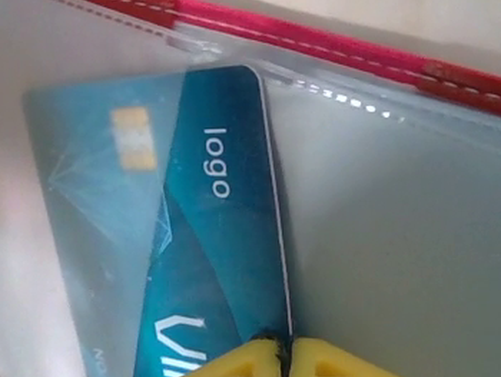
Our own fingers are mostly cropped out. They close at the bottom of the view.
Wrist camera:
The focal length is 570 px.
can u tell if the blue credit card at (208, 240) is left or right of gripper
left
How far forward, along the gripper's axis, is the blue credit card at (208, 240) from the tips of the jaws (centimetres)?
1.6 cm
